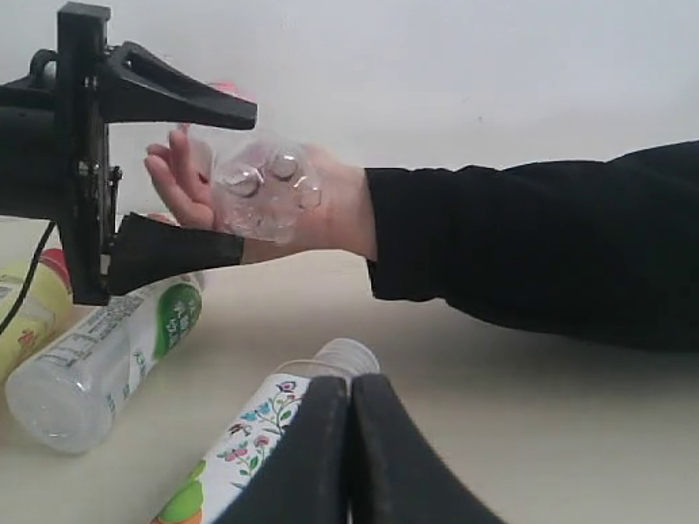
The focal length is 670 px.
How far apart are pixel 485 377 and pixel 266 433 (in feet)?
0.608

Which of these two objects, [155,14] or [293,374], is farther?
[155,14]

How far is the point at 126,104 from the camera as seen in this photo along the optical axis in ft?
0.985

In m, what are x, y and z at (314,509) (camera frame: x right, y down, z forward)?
(-0.004, 0.028, 0.077)

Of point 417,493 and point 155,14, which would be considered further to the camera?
point 155,14

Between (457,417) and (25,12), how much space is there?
21.31 inches

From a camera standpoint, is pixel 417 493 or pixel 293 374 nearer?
pixel 417 493

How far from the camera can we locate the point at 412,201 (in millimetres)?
406

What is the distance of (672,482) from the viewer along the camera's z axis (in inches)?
14.67

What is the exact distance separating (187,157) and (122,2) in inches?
11.87

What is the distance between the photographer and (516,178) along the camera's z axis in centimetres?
40.4

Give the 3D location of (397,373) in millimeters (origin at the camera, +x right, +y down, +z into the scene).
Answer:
(33, 77, 467)

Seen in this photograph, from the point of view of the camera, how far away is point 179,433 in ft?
1.407

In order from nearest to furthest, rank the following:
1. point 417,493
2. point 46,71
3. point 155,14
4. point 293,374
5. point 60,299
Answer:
1. point 417,493
2. point 46,71
3. point 293,374
4. point 60,299
5. point 155,14

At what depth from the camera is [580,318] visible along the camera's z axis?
0.400 m

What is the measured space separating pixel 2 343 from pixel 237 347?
158 millimetres

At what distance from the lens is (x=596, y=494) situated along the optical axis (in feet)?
1.209

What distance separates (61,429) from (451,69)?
46.1 cm

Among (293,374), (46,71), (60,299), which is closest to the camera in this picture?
(46,71)

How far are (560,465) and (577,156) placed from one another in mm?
390

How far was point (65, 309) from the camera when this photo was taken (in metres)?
0.511

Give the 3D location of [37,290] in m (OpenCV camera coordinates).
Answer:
(-0.225, 0.020, 0.483)

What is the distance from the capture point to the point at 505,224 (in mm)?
393
